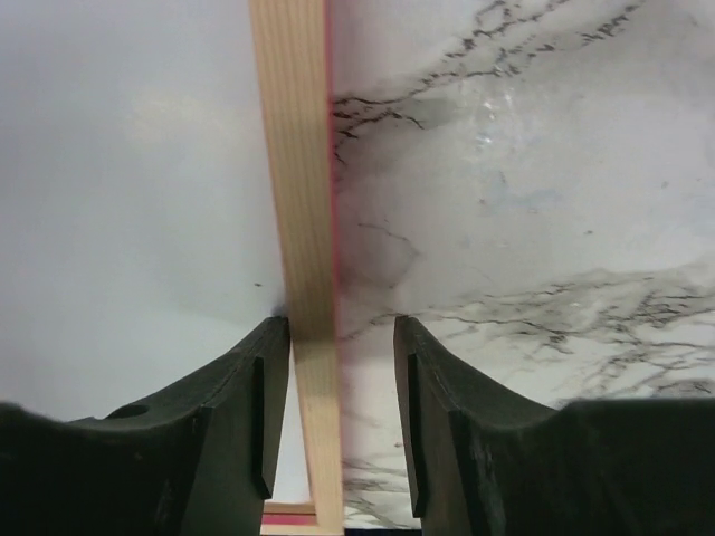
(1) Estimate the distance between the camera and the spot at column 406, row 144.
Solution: 12.0 cm
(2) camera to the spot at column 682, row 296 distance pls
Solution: 15.4 cm
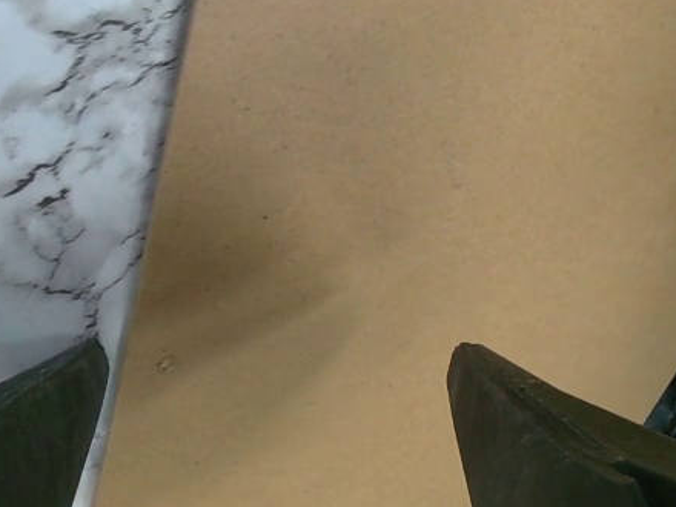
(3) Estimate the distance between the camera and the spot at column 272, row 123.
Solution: 14.4 cm
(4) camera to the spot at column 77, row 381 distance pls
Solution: 12.6 cm
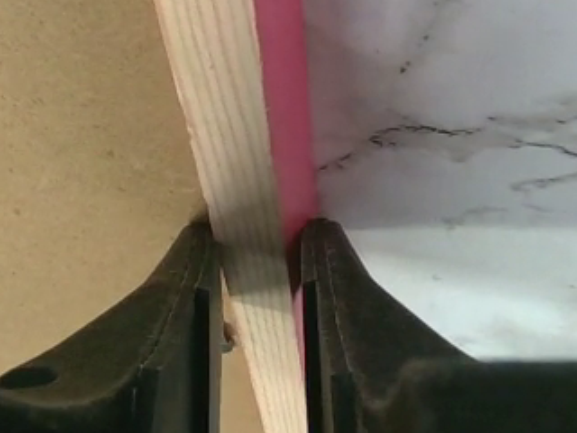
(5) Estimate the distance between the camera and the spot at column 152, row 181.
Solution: 14.2 cm
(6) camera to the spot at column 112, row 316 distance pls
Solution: 9.5 cm
